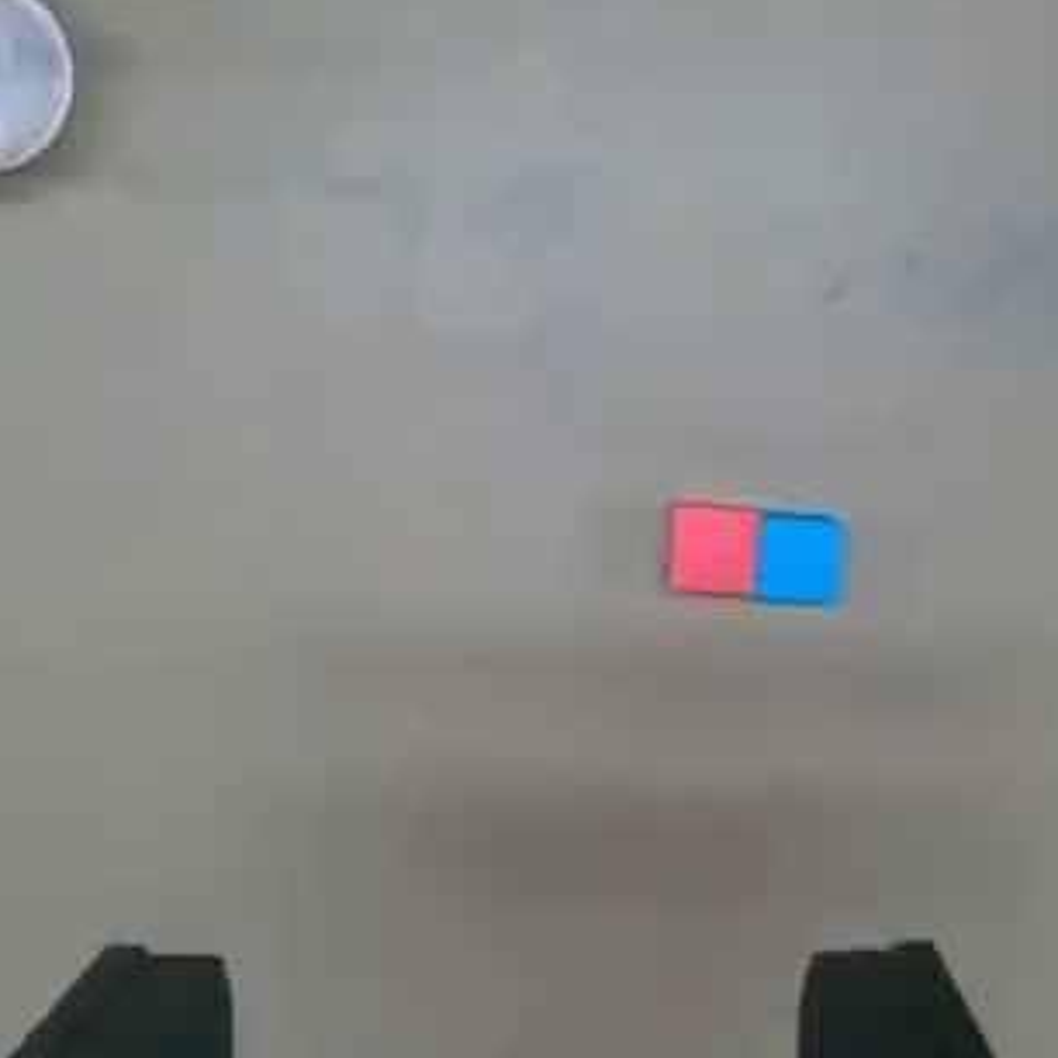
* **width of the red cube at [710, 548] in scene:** 3.5 centimeters
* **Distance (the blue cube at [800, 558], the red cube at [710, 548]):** 3.7 centimeters
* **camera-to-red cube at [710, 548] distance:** 55.1 centimeters
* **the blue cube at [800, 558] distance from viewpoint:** 55.0 centimeters
